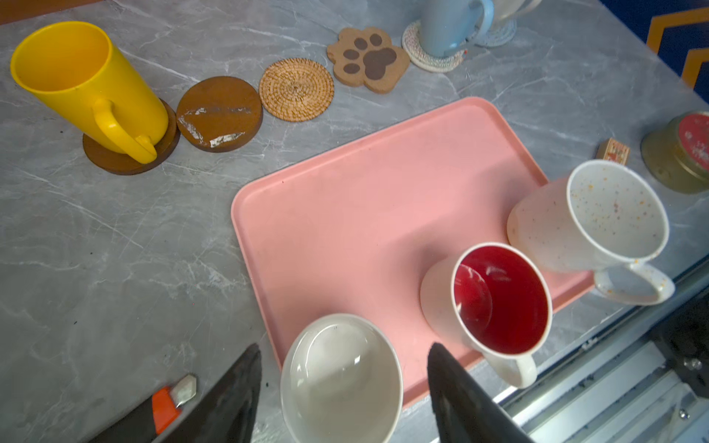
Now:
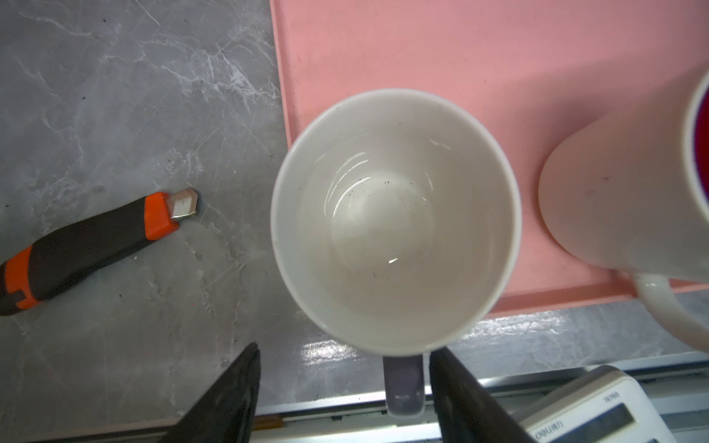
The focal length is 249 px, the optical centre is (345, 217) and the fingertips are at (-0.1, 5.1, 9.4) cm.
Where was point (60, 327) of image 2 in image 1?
out of view
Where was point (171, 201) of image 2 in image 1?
[174, 392]
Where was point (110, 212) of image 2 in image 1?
[118, 422]
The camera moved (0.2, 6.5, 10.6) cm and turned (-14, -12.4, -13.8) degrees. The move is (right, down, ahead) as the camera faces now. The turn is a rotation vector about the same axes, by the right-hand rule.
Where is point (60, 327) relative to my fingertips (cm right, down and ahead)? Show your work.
Same point in image 1: out of view, so can't triangulate
Depth ≈ 19.6 cm
Right of the camera ≈ -22.5 cm
Down from the camera ≈ 8.2 cm
Offset = (right, down, depth) - fingertips = (-22.5, 8.2, 19.6) - (-0.1, 5.1, 9.4) = (-22.4, 3.1, 10.2) cm
If I closed now, would that point be between the fingertips? no
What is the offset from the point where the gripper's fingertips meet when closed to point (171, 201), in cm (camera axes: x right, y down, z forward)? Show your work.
Same point in image 1: (174, 392)
Lens distortion: small, but non-square pixels can throw off triangulation
Depth ≈ 18.7 cm
Right of the camera = (x - centre x) · depth / focal length = (171 - 345) · 18.7 / 249 = -13.1 cm
Down from the camera = (y - centre y) · depth / focal length = (201 - 217) · 18.7 / 249 = -1.2 cm
Offset = (right, down, depth) - fingertips = (-13.1, -1.2, 18.7) - (-0.1, 5.1, 9.4) = (-13.0, -6.3, 9.3) cm
If I closed now, would that point be between the fingertips? no
